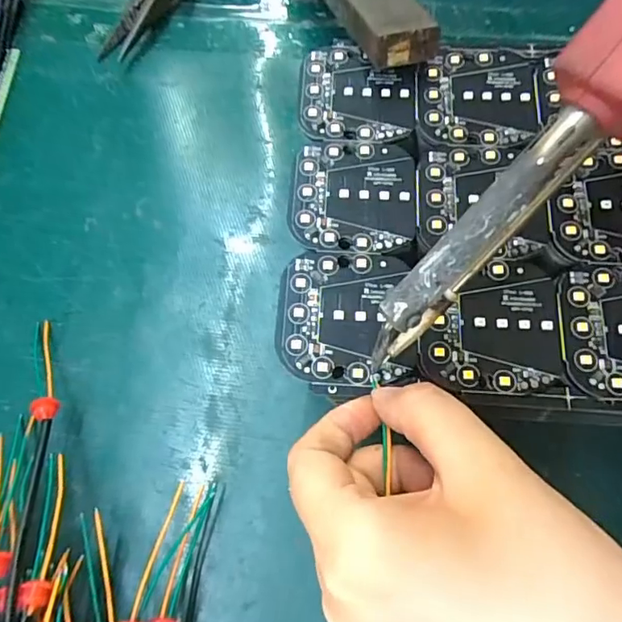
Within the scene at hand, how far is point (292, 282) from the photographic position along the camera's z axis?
8.05 inches

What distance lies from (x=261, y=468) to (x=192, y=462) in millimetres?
32

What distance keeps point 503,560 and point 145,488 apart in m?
0.165

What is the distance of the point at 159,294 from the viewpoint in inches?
10.37

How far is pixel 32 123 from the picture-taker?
0.981 feet

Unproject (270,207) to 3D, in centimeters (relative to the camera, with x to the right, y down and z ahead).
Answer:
(-2.2, -5.7, 27.9)

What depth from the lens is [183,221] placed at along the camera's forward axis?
27.6 cm

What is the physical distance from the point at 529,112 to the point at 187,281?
7.17 inches

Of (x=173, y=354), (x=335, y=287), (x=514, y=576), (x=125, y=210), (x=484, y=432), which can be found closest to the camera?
(x=514, y=576)

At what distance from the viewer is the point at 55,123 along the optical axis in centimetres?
29.8

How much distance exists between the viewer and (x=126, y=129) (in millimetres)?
295

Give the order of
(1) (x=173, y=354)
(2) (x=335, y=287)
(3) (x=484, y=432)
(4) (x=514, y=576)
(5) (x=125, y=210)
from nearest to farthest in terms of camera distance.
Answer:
1. (4) (x=514, y=576)
2. (3) (x=484, y=432)
3. (2) (x=335, y=287)
4. (1) (x=173, y=354)
5. (5) (x=125, y=210)

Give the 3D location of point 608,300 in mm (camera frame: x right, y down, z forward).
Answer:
(116, -4, 199)

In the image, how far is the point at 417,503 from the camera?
141 millimetres

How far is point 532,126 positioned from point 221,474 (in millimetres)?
209

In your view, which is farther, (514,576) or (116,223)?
(116,223)

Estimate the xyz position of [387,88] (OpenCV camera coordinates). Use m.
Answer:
(0.035, -0.102, 0.235)

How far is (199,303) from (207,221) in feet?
0.156

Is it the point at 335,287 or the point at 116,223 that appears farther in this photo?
the point at 116,223

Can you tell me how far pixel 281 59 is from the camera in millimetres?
309

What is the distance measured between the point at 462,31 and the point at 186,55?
0.558 ft

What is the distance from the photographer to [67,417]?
0.245m

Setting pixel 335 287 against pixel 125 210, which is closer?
pixel 335 287
